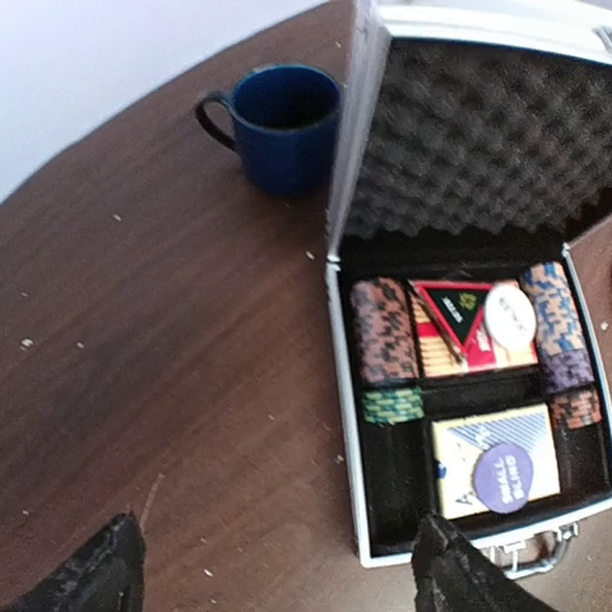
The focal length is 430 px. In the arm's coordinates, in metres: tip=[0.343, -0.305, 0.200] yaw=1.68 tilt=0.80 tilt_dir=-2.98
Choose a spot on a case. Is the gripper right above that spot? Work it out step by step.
Case: pixel (505, 124)
Where the gripper would land: (292, 501)
Gap right in the image ≈ 0.107 m
Gap up in the image ≈ 0.164 m
Image right, in the arm's axes = (cos(yaw), sin(yaw)) = (cos(1.68), sin(1.68)) = (-0.109, 0.994)
Image up, in the arm's axes = (-sin(yaw), cos(yaw)) = (-0.994, -0.109)
Move = gap right * image right + gap up * image up = 0.107 * (-0.109, 0.994) + 0.164 * (-0.994, -0.109) = (-0.175, 0.088) m
Target = tip + move = (0.343, -0.305) + (-0.175, 0.088) = (0.168, -0.217) m
Length of the move = sqrt((-0.175)^2 + 0.088^2) = 0.196 m
Lined up (within 0.02 m)? 0.196 >= 0.02, so no
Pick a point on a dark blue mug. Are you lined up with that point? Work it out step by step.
Dark blue mug: pixel (283, 107)
Where the gripper would land: (292, 501)
Gap right in the image ≈ -0.003 m
Gap up in the image ≈ 0.311 m
Image right, in the arm's axes = (cos(yaw), sin(yaw)) = (cos(1.68), sin(1.68)) = (-0.109, 0.994)
Image up, in the arm's axes = (-sin(yaw), cos(yaw)) = (-0.994, -0.109)
Move = gap right * image right + gap up * image up = -0.003 * (-0.109, 0.994) + 0.311 * (-0.994, -0.109) = (-0.309, -0.037) m
Target = tip + move = (0.343, -0.305) + (-0.309, -0.037) = (0.034, -0.342) m
Length of the move = sqrt((-0.309)^2 + (-0.037)^2) = 0.311 m
Lined up (within 0.02 m)? 0.311 >= 0.02, so no
